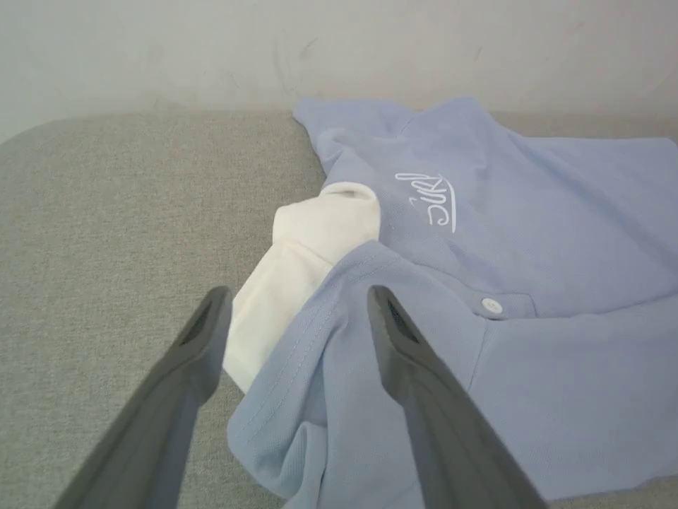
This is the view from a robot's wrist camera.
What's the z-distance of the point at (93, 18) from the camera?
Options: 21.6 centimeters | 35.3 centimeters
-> 35.3 centimeters
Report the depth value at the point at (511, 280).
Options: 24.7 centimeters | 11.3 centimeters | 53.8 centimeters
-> 24.7 centimeters
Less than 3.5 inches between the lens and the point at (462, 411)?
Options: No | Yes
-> Yes
